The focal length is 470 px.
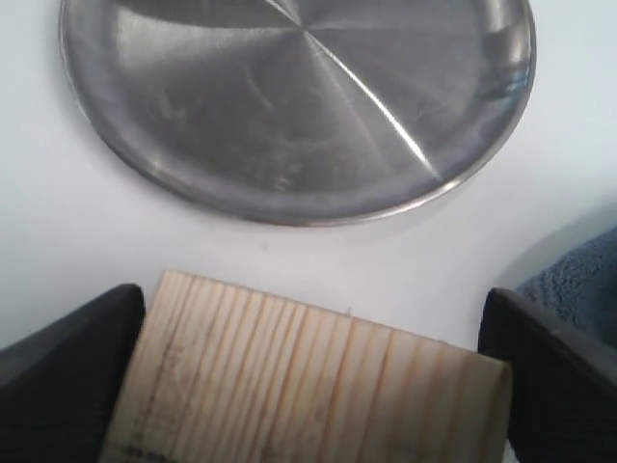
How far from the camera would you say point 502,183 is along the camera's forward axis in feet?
0.844

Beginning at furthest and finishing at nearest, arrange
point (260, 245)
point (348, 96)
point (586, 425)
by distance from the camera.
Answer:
point (348, 96) > point (260, 245) > point (586, 425)

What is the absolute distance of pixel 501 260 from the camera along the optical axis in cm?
24.0

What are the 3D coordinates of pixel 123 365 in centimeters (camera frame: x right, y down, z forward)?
(-4.1, 3.4, 10.6)

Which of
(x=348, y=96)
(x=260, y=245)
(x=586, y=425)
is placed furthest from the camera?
(x=348, y=96)

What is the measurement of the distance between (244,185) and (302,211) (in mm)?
33

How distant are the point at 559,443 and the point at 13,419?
0.092 meters

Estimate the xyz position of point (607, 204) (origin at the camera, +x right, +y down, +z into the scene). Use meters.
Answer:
(0.160, -0.004, 0.255)

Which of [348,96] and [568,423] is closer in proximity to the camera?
[568,423]

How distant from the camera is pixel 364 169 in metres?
0.251

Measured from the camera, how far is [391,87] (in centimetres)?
27.3

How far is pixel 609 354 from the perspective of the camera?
3.36 inches

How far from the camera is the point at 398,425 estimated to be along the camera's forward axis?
0.084 m

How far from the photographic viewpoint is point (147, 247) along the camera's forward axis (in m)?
0.232

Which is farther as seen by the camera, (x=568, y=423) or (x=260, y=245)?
(x=260, y=245)

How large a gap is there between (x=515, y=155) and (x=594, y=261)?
0.256 feet

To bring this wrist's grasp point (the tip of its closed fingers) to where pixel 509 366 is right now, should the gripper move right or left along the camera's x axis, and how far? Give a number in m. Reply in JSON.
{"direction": "right", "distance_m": 0.040}

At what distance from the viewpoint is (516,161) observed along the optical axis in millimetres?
263

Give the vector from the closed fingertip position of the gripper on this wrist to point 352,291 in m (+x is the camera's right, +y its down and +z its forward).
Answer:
(0.020, 0.005, 0.109)

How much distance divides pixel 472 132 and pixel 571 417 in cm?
19.7

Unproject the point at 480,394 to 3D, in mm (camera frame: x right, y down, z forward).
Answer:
(32, 33, 87)

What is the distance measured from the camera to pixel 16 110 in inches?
10.05

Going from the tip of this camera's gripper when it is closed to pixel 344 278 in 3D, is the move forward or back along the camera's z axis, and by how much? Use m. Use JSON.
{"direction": "forward", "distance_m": 0.111}

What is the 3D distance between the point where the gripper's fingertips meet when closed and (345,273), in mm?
114

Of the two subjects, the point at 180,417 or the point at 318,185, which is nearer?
the point at 180,417

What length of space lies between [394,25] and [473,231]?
134 millimetres
